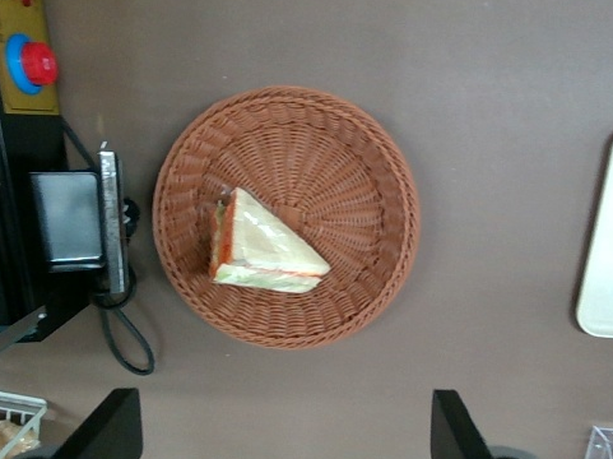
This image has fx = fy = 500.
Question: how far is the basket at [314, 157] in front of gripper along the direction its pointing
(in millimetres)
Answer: 417 mm

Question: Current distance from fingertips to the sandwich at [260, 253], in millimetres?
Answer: 343 mm

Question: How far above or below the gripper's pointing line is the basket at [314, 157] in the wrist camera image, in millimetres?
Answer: up by 75 mm

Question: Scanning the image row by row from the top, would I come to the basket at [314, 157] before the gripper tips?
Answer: yes

